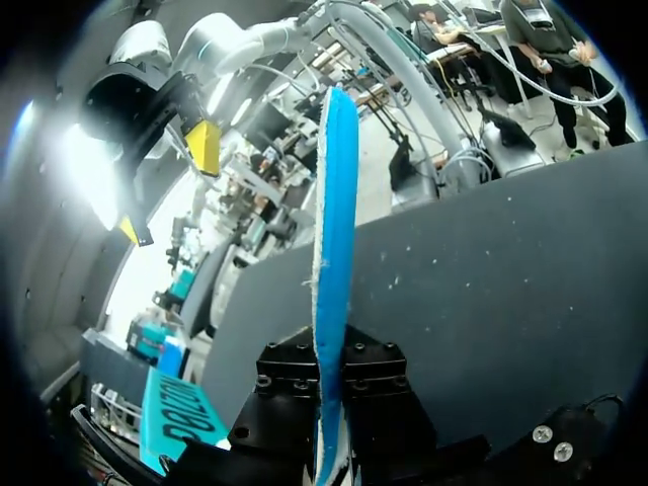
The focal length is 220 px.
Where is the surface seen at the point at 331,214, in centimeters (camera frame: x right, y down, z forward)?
(0.0, -1.0, 6.2)

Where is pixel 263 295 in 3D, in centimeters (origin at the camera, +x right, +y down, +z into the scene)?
(-13.8, 9.6, 42.6)

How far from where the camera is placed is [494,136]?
679 mm

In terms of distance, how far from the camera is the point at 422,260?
0.201 m

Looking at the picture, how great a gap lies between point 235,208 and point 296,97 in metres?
3.815

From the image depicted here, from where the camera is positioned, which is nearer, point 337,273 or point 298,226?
point 337,273

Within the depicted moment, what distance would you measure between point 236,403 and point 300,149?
2.343 meters

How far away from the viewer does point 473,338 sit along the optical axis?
4.90 inches

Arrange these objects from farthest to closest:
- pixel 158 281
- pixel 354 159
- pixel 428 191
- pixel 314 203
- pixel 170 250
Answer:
1. pixel 158 281
2. pixel 314 203
3. pixel 170 250
4. pixel 428 191
5. pixel 354 159

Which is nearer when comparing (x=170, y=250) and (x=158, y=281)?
(x=170, y=250)

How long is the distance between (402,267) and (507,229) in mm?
117

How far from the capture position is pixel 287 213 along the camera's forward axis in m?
2.399

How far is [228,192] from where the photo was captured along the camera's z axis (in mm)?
3519

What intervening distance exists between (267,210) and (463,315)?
8.149 feet

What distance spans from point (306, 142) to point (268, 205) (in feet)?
2.766

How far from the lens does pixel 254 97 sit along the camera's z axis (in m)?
4.552

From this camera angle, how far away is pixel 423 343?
0.153m

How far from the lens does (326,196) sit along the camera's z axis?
0.061 metres

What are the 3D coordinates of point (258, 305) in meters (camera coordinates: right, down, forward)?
(-0.148, 0.116, 0.417)

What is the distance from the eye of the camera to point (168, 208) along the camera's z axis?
12.974 feet

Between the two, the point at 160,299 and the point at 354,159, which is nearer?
the point at 354,159

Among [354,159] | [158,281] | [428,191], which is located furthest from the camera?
[158,281]

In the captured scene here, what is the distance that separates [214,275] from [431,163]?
48.53 inches
